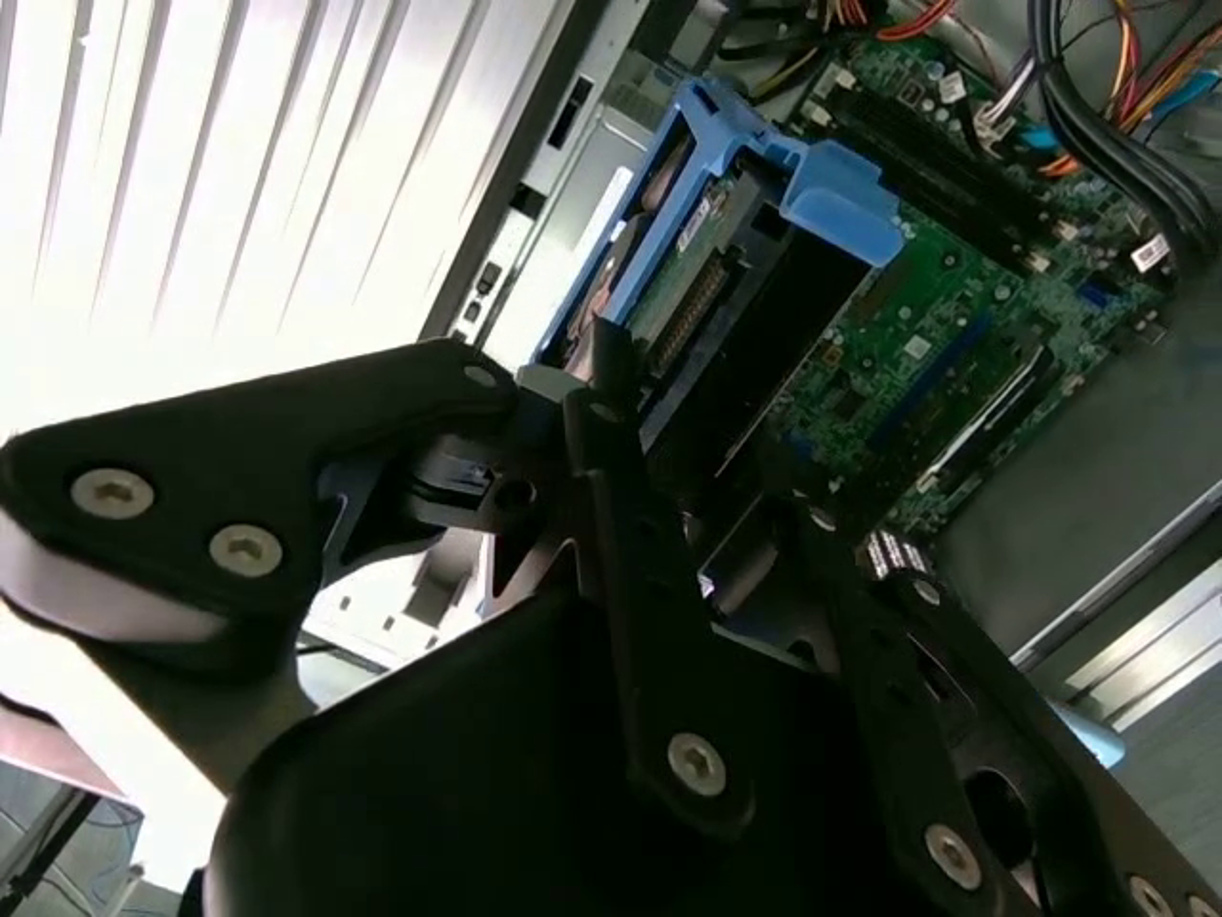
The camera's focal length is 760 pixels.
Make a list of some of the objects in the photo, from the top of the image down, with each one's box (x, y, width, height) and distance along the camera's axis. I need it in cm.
- black cable bundle: [1027, 0, 193, 279]; 34.5 cm
- green circuit board: [769, 40, 396, 495]; 45.5 cm
- black RAM slot: [831, 88, 219, 153]; 39.9 cm
- black RAM slot: [836, 130, 195, 145]; 42.1 cm

